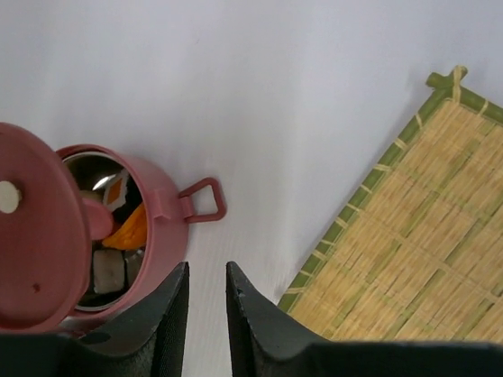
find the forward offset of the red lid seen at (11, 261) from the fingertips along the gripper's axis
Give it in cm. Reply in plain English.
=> Looking down the gripper's axis, the fingertips are behind the red lid seen at (11, 261) by 5.2 cm.
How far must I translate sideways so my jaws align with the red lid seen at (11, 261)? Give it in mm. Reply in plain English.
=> The side-to-side move that centers the gripper on the red lid seen at (11, 261) is 135 mm to the left.
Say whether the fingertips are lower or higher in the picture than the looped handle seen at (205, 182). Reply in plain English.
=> In the picture, the fingertips appear lower than the looped handle seen at (205, 182).
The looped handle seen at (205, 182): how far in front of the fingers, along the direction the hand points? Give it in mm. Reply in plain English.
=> Looking down the gripper's axis, the fingertips are behind the looped handle seen at (205, 182) by 148 mm.
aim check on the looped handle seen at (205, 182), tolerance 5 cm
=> Nope.
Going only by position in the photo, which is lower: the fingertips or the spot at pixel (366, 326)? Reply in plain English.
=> The spot at pixel (366, 326) is lower in the photo.
